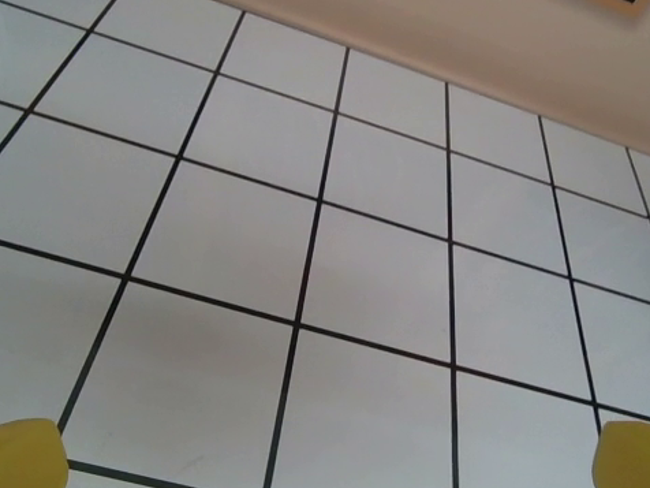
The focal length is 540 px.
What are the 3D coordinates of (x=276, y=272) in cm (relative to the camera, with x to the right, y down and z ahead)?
(-3.0, 1.8, 33.2)

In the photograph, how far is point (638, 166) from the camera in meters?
0.531

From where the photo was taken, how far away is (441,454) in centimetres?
29.3

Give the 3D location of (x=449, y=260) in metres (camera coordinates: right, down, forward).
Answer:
(0.088, 0.012, 0.381)

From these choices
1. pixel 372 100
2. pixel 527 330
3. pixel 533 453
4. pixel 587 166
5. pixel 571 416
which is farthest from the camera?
pixel 587 166

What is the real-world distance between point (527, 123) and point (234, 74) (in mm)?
281

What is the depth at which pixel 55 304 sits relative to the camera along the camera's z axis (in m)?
0.279

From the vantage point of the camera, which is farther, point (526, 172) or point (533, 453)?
point (526, 172)

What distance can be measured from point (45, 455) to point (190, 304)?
0.216m

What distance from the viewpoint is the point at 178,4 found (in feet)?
1.529

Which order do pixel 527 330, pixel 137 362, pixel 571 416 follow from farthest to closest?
pixel 527 330 → pixel 571 416 → pixel 137 362

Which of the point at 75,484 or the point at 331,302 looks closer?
the point at 75,484

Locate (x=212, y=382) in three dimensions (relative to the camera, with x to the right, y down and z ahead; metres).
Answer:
(-0.059, 0.072, 0.279)

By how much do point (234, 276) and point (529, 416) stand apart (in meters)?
0.196

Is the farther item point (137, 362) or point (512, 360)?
point (512, 360)

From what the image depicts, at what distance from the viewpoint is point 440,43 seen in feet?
1.698

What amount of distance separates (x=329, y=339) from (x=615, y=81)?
41.1 cm

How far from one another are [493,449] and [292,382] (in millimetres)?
121

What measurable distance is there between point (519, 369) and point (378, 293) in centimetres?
10.2

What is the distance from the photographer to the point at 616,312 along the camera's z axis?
1.310ft

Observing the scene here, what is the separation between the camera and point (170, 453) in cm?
25.3

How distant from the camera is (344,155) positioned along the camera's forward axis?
0.414m

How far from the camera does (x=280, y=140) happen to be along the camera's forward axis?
0.402 m
